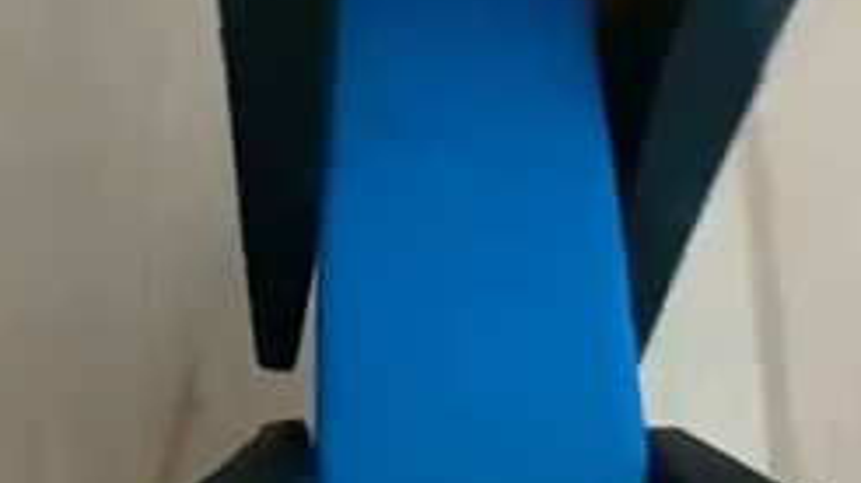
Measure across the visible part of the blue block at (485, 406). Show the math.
Physical size ~ 2.8 cm
Edge pixels: (320, 406), (638, 406)
Size in the image = 638 - 320 = 318 px
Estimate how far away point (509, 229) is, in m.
0.110
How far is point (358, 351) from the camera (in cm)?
10.4
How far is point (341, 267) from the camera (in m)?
0.108
